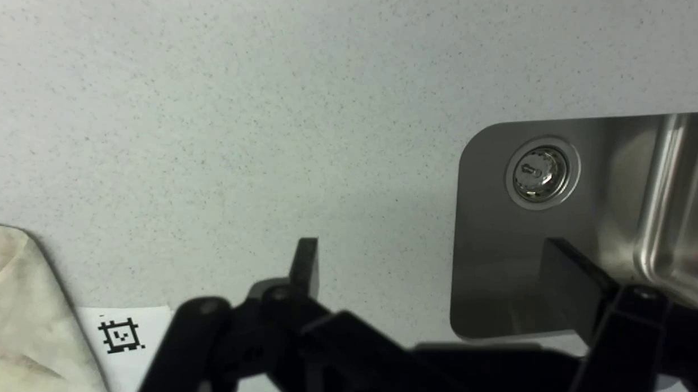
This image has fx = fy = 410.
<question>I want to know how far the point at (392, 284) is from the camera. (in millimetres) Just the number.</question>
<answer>465</answer>
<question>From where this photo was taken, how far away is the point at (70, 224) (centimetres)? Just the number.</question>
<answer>40.6</answer>
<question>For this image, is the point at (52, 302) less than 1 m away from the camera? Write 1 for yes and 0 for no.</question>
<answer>1</answer>
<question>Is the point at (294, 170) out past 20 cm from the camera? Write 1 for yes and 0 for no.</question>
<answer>1</answer>
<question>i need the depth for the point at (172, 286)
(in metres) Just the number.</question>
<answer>0.441</answer>
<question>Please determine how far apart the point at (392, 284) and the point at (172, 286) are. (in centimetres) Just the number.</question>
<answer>23.9</answer>
